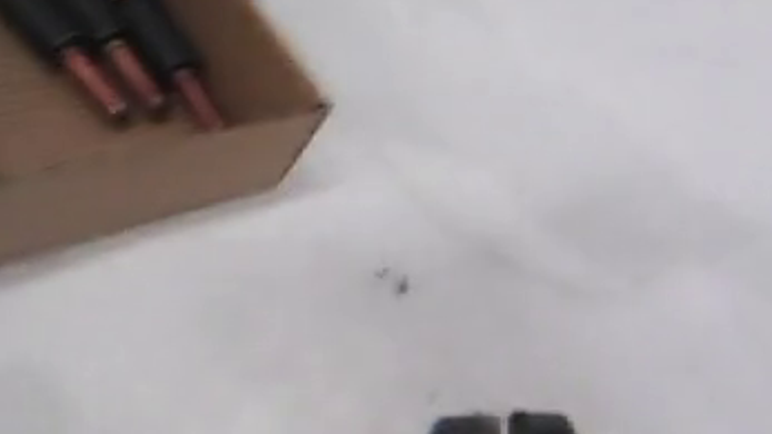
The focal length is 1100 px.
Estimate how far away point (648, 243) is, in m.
0.495
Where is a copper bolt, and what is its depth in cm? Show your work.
Location: (92, 81)
Edge pixels: (64, 49), (126, 121)
Size in pixels = √((126 − 64)² + (121 − 49)²) = 95 px
Real size ≈ 3.3 cm
Depth = focal length × real size ÷ size in pixels = 1100 × 3.3 ÷ 95 = 38.2 cm
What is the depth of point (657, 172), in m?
0.532
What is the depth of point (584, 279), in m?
0.459
